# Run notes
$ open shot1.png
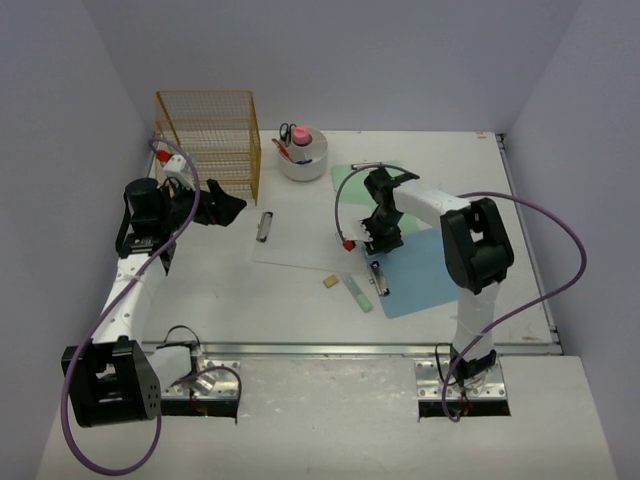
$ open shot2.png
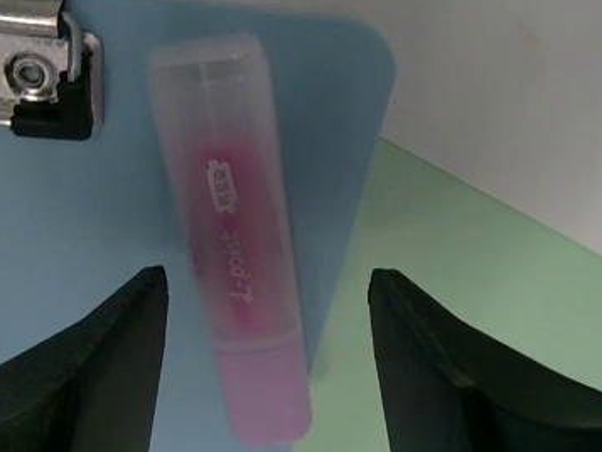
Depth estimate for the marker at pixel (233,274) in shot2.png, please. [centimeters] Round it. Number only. 15
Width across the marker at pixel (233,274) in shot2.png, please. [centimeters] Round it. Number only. 2
